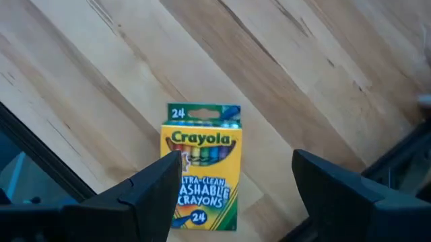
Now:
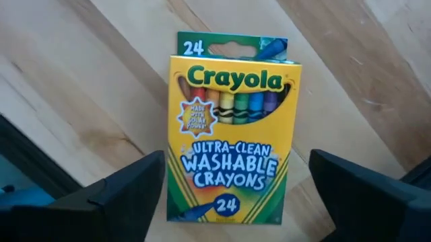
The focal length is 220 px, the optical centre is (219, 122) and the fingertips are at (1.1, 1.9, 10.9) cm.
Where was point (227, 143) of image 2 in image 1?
[197, 177]
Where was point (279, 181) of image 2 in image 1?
[231, 202]
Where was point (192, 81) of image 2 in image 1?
[174, 140]
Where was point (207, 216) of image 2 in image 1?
[186, 224]
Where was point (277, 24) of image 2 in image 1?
[233, 96]
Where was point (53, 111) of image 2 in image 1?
[90, 155]
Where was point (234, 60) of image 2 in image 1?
[200, 127]
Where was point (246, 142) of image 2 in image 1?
[209, 177]
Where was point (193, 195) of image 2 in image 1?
[177, 211]
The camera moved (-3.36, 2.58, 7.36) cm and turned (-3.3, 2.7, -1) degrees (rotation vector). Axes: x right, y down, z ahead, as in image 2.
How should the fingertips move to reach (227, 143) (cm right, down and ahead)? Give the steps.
Same point in image 1: (197, 177)
Lens distortion: small
Without the rotation = (197, 177) rotated by (3.3, -2.7, 1) degrees = (186, 164)
Shift in x = 186 - 227 = -41 px
Pixels from centre = 186 - 219 = -33 px
Depth = (focal length * move right - pixels from centre * move ahead) / shift = (220 * (-3.36) - (-33) * 7.36) / (-41) = (-739.2 - (-242.88)) / (-41) = -496.32 / (-41) = 12.1 cm
Right of the camera = (x - centre x) * depth / focal length = (227 - 219) * 12.1 / 220 = 0.4 cm
Down from the camera = (y - centre y) * depth / focal length = (143 - 122) * 12.1 / 220 = 1.2 cm
From the fingertips = (right, down, depth) - fingertips = (0.4, 1.2, 12.1) - (1.1, 1.9, 10.9) = (-0.7, -0.7, 1.2) cm
Between the fingers? maybe
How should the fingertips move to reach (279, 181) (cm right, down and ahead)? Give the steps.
Same point in image 1: (231, 202)
Lens distortion: small
Without the rotation = (231, 202) rotated by (3.3, -2.7, 1) degrees = (219, 188)
Shift in x = 219 - 279 = -60 px
Pixels from centre = 219 - 219 = 0 px
Depth = (focal length * move right - pixels from centre * move ahead) / shift = (220 * (-3.36) - 0 * 7.36) / (-60) = (-739.2 - 0) / (-60) = -739.2 / (-60) = 12.3 cm
Right of the camera = (x - centre x) * depth / focal length = (279 - 219) * 12.3 / 220 = 3.4 cm
Down from the camera = (y - centre y) * depth / focal length = (181 - 122) * 12.3 / 220 = 3.3 cm
From the fingertips = (right, down, depth) - fingertips = (3.4, 3.3, 12.3) - (1.1, 1.9, 10.9) = (2.3, 1.4, 1.4) cm
Between the fingers? no
